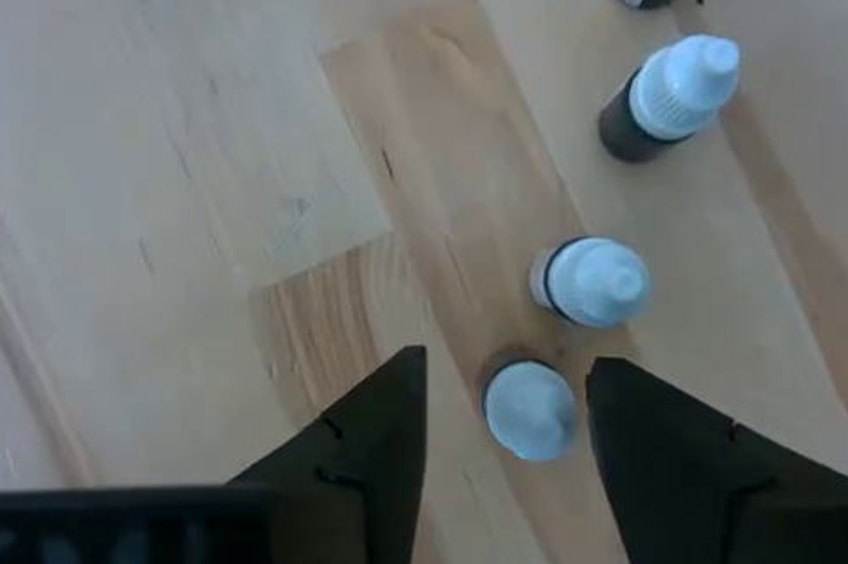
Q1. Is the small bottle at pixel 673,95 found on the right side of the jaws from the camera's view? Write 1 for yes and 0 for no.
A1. 1

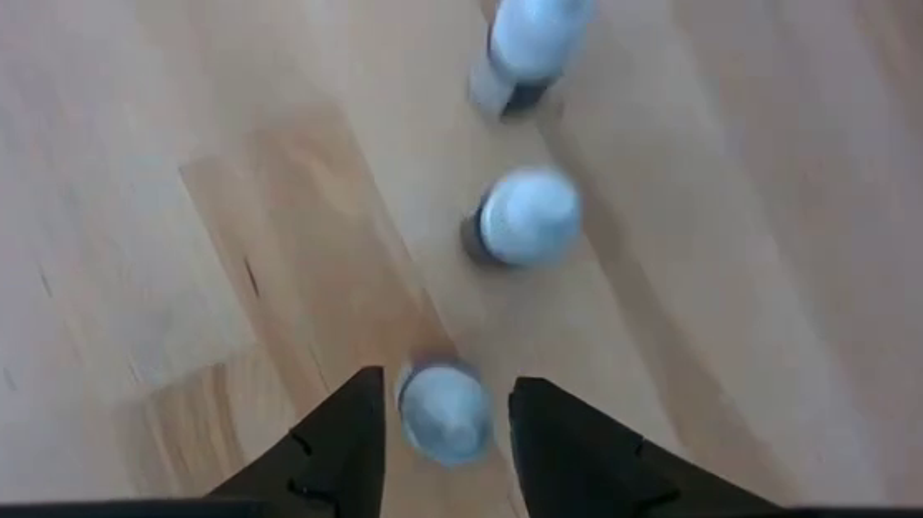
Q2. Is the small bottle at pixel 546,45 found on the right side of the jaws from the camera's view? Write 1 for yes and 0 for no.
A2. 1

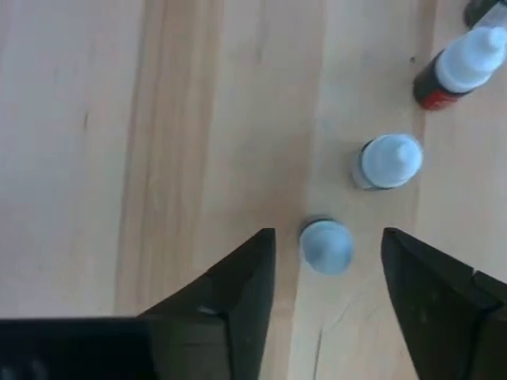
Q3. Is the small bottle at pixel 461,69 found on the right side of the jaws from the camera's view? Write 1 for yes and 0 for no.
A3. 1

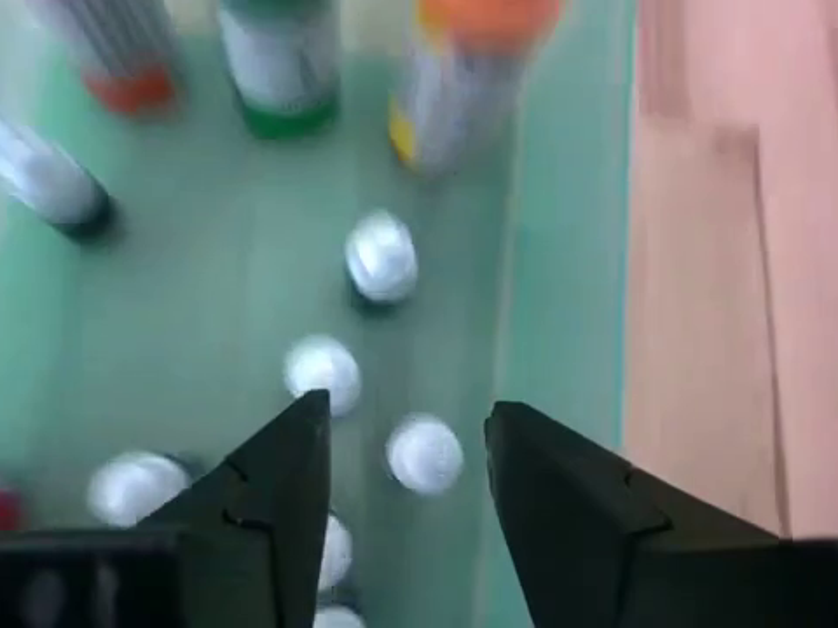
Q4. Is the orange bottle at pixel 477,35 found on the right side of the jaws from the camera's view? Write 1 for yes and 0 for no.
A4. 1

